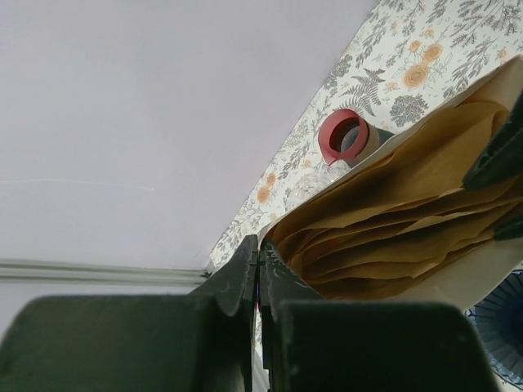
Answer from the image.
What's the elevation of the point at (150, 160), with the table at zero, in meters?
0.262 m
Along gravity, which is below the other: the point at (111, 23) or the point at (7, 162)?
The point at (111, 23)
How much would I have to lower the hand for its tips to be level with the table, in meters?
0.396 m
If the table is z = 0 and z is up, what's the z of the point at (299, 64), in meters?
0.078 m
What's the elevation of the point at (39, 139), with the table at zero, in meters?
0.436 m
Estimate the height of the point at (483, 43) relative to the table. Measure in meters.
0.000 m
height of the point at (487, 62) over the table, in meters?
0.000 m
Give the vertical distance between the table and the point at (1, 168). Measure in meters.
0.470 m
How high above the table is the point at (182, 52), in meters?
0.295 m
